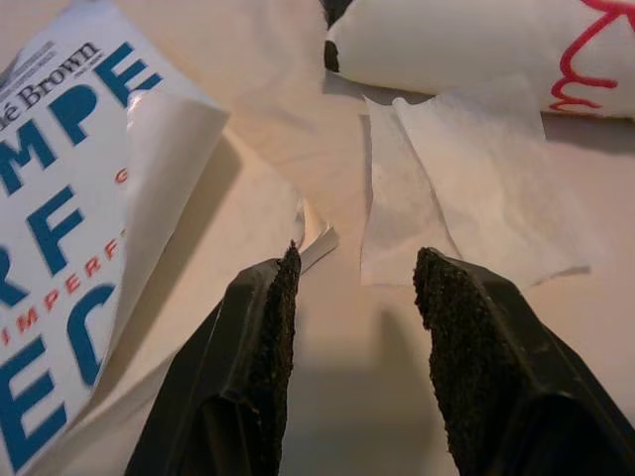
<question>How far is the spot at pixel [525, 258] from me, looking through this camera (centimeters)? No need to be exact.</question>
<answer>16 cm.</answer>
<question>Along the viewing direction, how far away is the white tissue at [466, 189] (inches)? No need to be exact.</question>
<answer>7 in.</answer>
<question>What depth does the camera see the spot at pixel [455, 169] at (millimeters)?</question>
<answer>178 mm.</answer>
